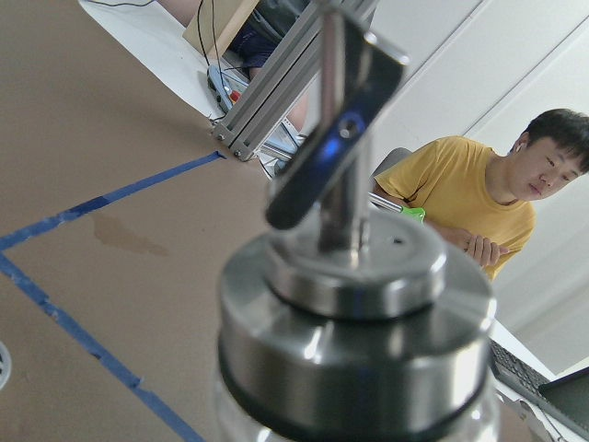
[request] Under 370 cm from the camera, the spot at (560, 29)?
[a] No [b] Yes
[reply] [b]
[request] Under 60 cm from the camera, the spot at (172, 231)?
[a] Yes [b] No
[reply] [a]
[request] Under 20 cm from the camera, the spot at (469, 272)?
[a] No [b] Yes
[reply] [b]
[request] Under 24 cm from the camera, the spot at (294, 297)?
[a] Yes [b] No
[reply] [a]
[request] Under 300 cm from the camera, the spot at (457, 19)?
[a] Yes [b] No
[reply] [a]
[request] Under 6 cm from the camera, the spot at (420, 360)?
[a] Yes [b] No
[reply] [b]
[request] Tell me the distance from the viewpoint to the spot at (29, 173).
[a] 90.3 cm [b] 55.2 cm [c] 33.8 cm
[reply] [c]
[request] Between the spot at (457, 19) and the spot at (29, 173), what's the distance?
[a] 346.1 cm [b] 527.1 cm [c] 227.3 cm [d] 149.3 cm
[reply] [c]
